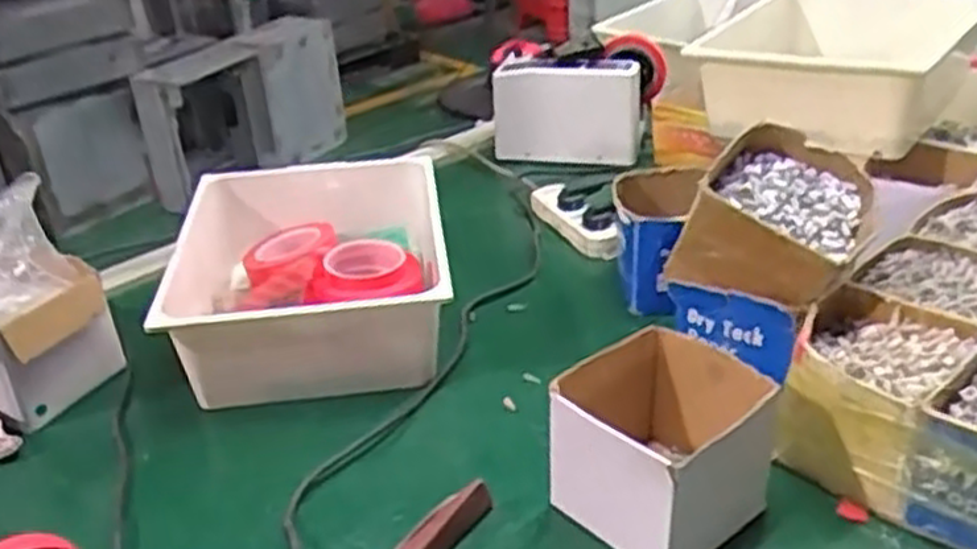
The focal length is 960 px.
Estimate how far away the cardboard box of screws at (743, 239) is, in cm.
89.1
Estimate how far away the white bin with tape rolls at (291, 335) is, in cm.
105.9
